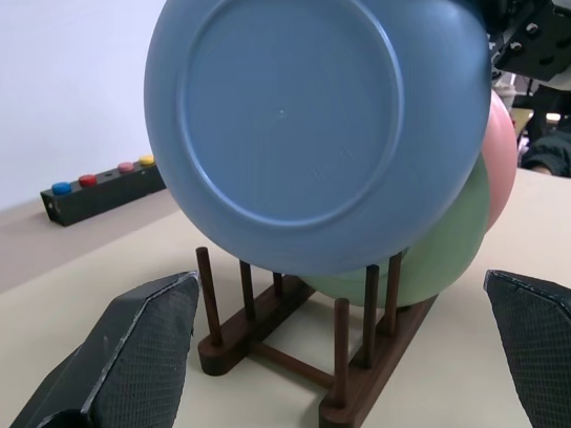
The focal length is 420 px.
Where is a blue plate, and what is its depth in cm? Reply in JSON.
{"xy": [317, 122], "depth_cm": 18.6}
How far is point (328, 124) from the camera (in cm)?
18.5
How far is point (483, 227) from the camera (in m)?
0.271
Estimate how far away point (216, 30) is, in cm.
19.2
